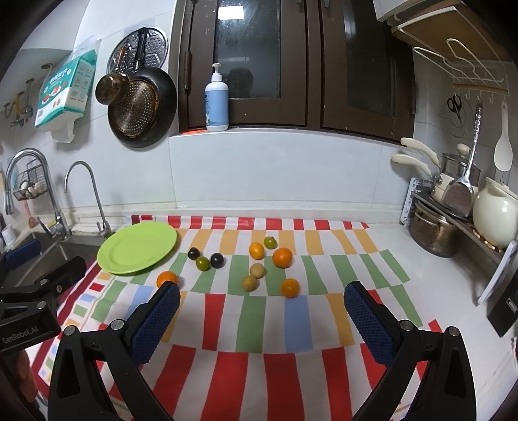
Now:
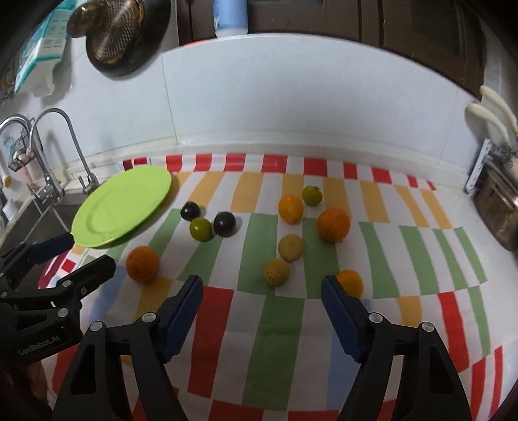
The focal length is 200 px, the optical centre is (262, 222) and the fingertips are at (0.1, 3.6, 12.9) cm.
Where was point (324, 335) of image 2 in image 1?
[279, 314]
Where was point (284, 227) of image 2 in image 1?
[253, 261]
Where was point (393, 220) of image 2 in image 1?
[326, 252]
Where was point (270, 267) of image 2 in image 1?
[245, 280]
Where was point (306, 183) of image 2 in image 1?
[267, 235]
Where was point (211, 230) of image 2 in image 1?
[209, 264]
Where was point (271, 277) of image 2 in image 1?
[246, 286]
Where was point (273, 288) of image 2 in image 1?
[248, 292]
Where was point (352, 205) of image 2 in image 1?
[297, 246]
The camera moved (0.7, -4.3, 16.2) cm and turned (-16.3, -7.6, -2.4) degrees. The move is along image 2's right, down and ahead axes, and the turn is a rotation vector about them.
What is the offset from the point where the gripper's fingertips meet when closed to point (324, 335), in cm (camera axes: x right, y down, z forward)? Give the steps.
Same point in image 1: (279, 314)
Lens distortion: too large to triangulate
Depth by eye ≈ 15.3 cm
Right of the camera ≈ 5.6 cm
Down from the camera ≈ 10.1 cm
Offset = (right, down, depth) − fingertips = (5.6, 10.1, 15.3) − (0.1, 3.6, 12.9) = (5.5, 6.5, 2.4) cm
Is that point where the fingertips would close? no
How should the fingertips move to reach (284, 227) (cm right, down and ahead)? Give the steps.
Same point in image 1: (253, 261)
Lens distortion: small
Corrected for the turn = (253, 261) rotated by (16.3, 7.6, 2.4) degrees = (279, 204)
Disparity in y = 204 − 227 = -23 px
Pixels from centre = 204 − 222 = -18 px
Depth = (focal length × move down − pixels from centre × move ahead) / disparity = (200 × (-4.3) − (-18) × 16.2) / (-23) = (-860 − (-291.6)) / (-23) = -568.4 / (-23) = 24.7 cm
Right of the camera = (x − centre x) × depth / focal length = (284 − 262) × 24.7 / 200 = 2.7 cm
Down from the camera = (y − centre y) × depth / focal length = (227 − 222) × 24.7 / 200 = 0.6 cm
Offset = (right, down, depth) − fingertips = (2.7, 0.6, 24.7) − (0.1, 3.6, 12.9) = (2.6, -3.0, 11.8) cm
Is that point where the fingertips would close? no
